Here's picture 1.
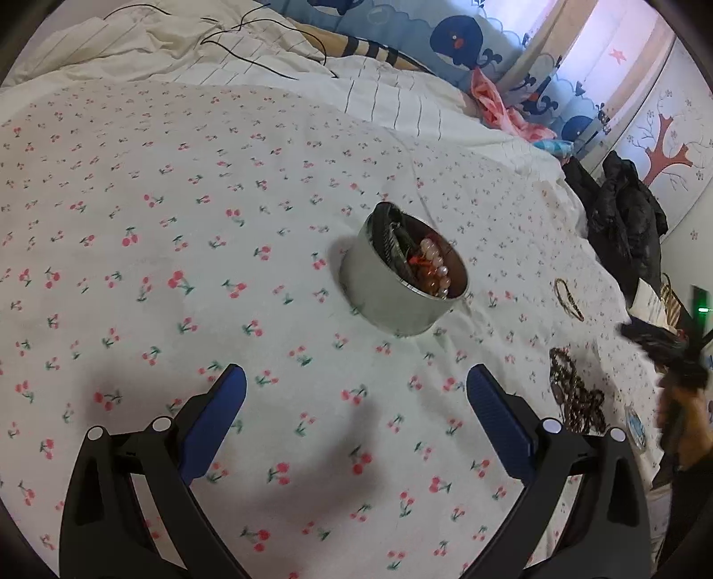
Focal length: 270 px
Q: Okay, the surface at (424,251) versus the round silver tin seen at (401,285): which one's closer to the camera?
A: The round silver tin seen at (401,285).
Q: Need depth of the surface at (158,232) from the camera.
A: 16.0 centimetres.
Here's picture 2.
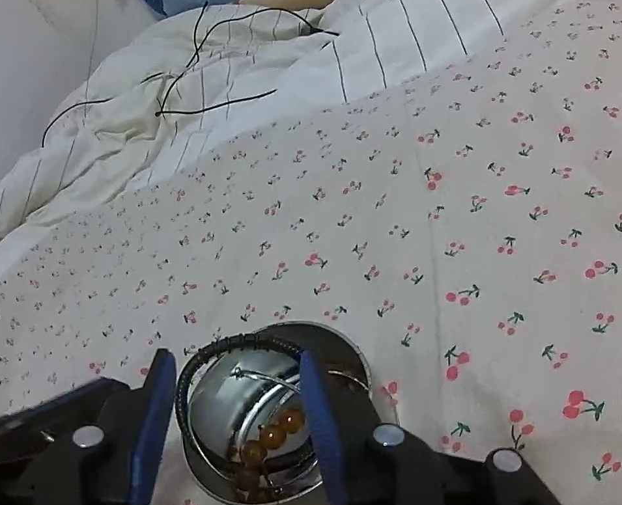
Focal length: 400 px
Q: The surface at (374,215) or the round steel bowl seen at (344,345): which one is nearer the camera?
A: The round steel bowl seen at (344,345).
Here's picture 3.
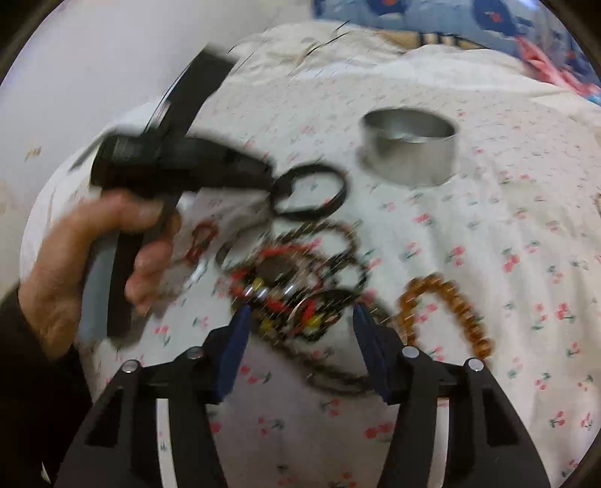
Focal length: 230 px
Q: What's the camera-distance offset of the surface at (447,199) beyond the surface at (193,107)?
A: 6.7 centimetres.
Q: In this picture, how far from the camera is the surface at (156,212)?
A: 10.7 centimetres.
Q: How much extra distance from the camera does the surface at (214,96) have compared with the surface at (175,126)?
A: 37.1 centimetres.
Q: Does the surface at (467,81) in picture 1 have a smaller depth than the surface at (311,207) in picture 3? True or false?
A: False.
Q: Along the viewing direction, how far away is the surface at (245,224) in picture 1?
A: 20.2 centimetres.
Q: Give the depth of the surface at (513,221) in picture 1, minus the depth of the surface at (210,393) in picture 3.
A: 34.3 centimetres.
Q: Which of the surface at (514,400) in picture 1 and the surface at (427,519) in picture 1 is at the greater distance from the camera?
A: The surface at (427,519) in picture 1.
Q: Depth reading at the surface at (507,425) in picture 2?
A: 14.5 centimetres.
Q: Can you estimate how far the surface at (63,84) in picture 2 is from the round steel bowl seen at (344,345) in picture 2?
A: 113.8 centimetres.
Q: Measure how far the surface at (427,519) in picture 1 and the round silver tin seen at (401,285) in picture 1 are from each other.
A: 15.8 centimetres.
